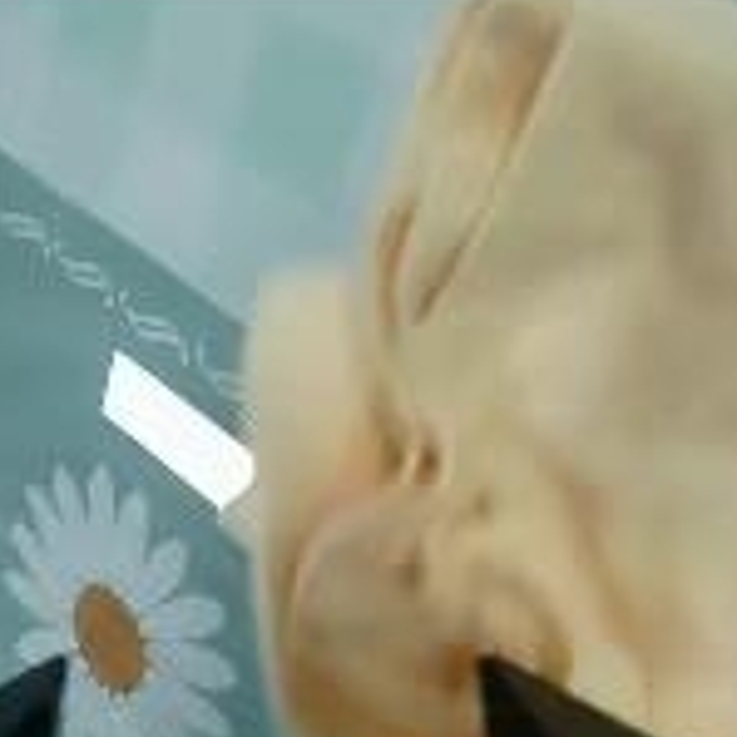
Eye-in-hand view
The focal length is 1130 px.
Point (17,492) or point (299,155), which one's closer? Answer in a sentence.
Of point (299,155) and point (17,492), nearest the camera position is point (299,155).
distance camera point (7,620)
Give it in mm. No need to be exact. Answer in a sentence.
Measured from the camera, point (7,620) is 414 millimeters away.
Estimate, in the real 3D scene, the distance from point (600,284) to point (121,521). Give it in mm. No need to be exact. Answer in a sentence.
Point (600,284) and point (121,521) sit about 187 millimeters from each other.
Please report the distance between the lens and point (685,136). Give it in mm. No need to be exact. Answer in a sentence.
The estimated depth of point (685,136) from the camera is 229 millimeters.
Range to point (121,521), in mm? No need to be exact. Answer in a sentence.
The camera's distance to point (121,521) comes out to 363 millimeters.
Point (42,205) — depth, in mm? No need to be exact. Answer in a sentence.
The z-distance from the camera to point (42,205) is 372 millimeters.
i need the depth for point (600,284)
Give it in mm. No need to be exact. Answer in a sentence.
In this image, the depth of point (600,284) is roughly 244 millimeters.
